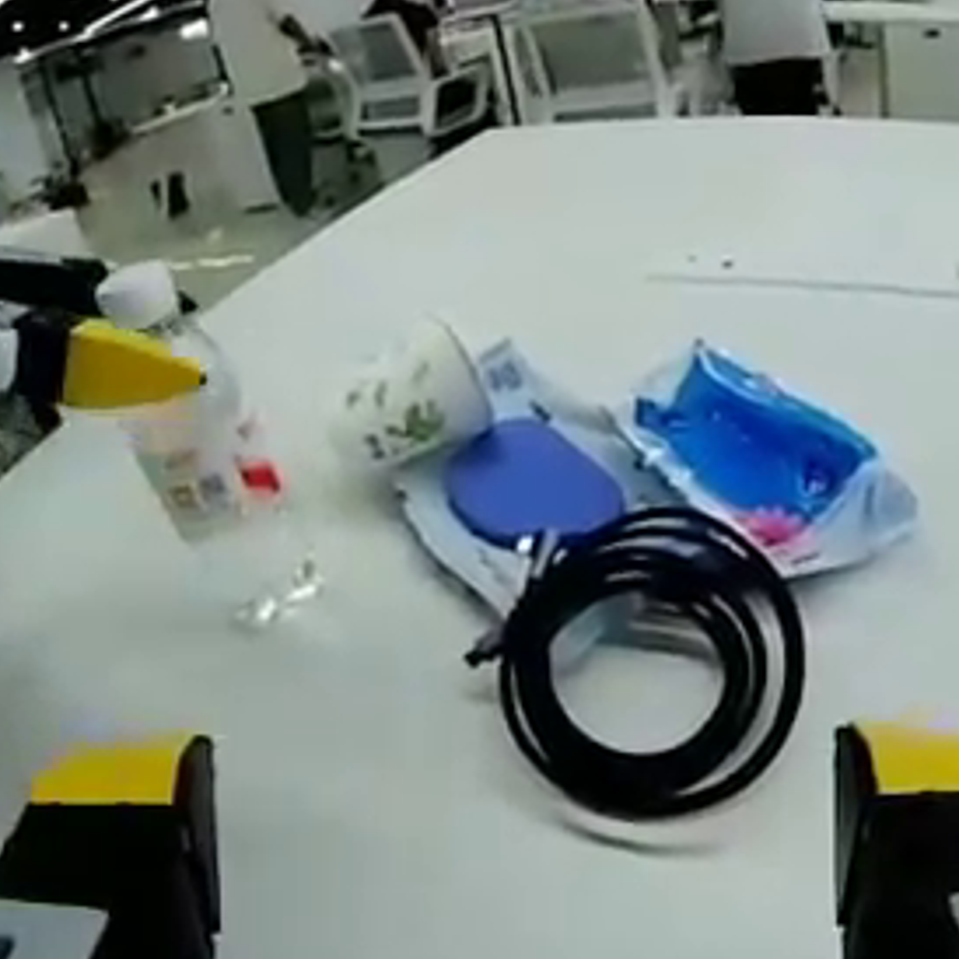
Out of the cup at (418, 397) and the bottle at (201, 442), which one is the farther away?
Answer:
The farther one is the cup.
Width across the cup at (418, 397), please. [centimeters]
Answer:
That'd be about 8.1 centimeters.
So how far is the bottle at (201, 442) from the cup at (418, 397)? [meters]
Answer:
roughly 0.126 meters
